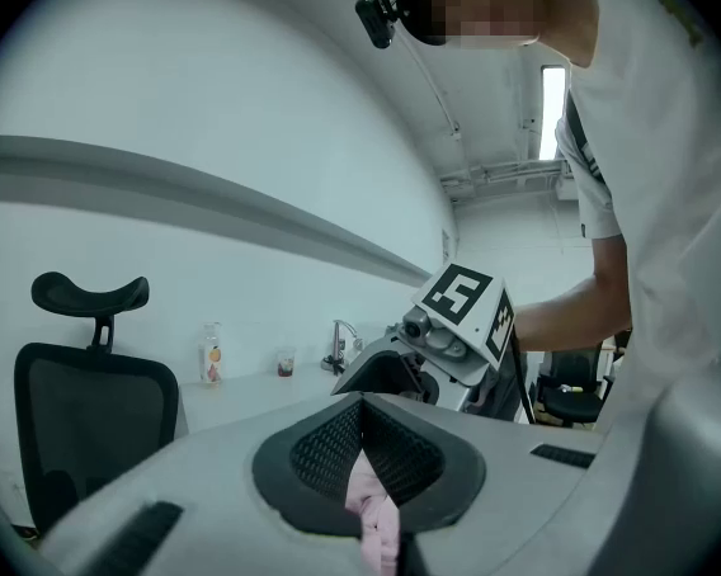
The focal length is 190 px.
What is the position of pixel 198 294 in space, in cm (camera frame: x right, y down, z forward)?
(-58.9, 1.7, 58.3)

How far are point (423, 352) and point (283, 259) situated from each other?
0.83m

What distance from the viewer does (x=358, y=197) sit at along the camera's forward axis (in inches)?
42.53

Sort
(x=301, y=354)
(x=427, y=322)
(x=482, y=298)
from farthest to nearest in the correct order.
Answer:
(x=301, y=354) > (x=427, y=322) > (x=482, y=298)

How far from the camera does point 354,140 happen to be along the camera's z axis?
1074 millimetres

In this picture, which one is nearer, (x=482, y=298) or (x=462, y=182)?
(x=482, y=298)

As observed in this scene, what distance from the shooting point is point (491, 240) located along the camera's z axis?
272.1 centimetres

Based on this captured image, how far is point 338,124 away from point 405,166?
0.89 metres

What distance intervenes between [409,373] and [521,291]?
3.21 m

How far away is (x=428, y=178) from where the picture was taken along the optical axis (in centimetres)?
214.8

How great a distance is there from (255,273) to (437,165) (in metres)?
2.69

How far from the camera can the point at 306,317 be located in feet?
3.15

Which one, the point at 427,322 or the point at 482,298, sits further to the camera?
the point at 427,322

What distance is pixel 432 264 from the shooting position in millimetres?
2051

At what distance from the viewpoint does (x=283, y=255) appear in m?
0.87

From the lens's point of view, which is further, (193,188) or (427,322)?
(193,188)

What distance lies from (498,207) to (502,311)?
3.57 meters

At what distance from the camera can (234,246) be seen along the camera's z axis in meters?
0.69

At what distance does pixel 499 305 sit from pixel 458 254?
130.49 inches

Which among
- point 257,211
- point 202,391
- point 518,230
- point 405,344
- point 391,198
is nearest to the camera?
point 405,344

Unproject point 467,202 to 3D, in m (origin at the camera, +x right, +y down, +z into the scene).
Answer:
(1.841, -1.502, 2.977)

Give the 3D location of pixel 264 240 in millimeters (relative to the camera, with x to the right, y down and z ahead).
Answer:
(-422, -215, 797)

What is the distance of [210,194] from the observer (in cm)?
59.7
